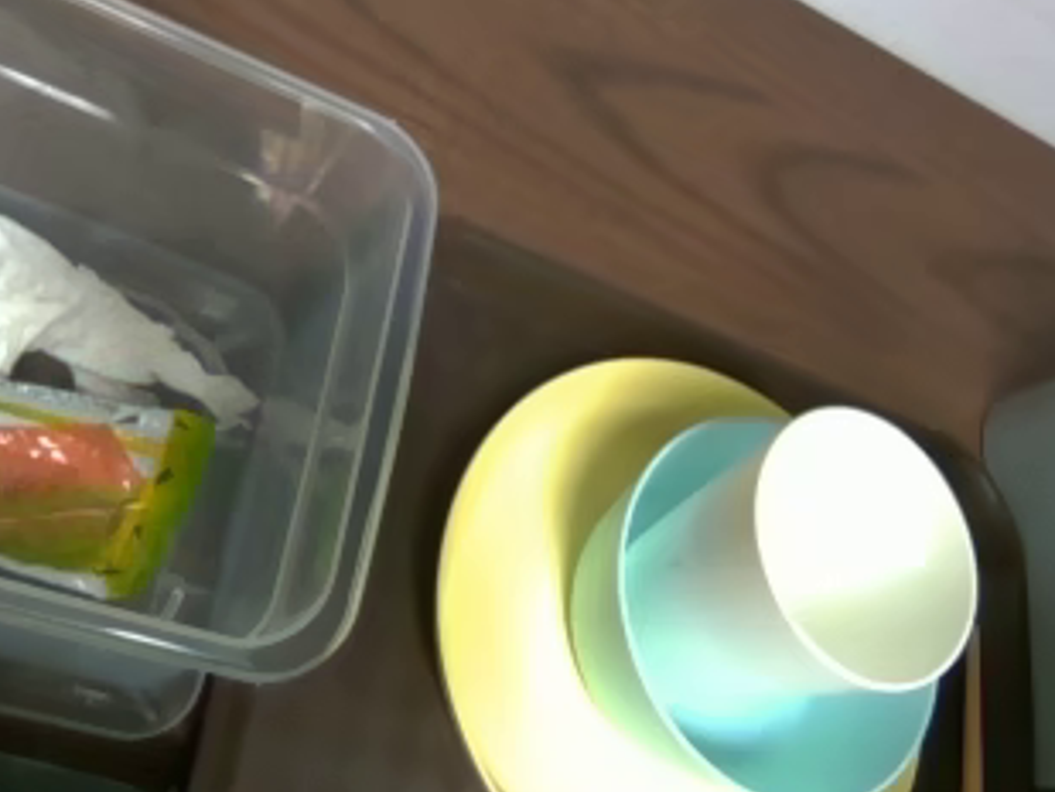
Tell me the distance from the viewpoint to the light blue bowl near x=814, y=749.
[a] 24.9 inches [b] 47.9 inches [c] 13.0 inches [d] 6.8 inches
c
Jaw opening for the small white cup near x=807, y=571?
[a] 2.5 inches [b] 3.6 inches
b
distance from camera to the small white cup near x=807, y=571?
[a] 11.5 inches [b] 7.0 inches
a
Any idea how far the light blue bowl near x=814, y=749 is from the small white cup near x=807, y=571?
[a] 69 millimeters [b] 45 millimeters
a
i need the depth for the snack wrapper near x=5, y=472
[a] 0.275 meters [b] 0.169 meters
a
